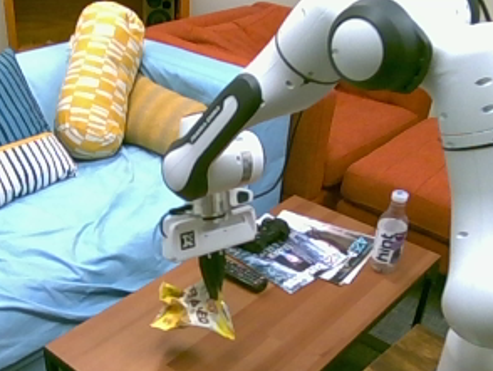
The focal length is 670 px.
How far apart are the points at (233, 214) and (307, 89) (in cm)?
36.4
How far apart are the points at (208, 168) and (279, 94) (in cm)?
16.7
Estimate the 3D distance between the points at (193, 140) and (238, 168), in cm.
10.4
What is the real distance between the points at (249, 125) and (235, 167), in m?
0.127
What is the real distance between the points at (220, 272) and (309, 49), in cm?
50.4
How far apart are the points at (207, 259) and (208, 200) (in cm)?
11.9
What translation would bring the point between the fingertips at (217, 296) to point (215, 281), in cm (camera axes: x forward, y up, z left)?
-2.3, 2.9, 0.5
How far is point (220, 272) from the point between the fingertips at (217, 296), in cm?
5.0
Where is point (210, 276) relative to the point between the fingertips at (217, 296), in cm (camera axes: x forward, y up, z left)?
-3.0, 3.9, 1.4
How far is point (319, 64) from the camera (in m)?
0.873
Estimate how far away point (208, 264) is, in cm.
124.8
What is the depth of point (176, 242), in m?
1.190
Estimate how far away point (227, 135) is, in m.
0.971
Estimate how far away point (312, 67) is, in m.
0.879
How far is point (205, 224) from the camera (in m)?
1.216
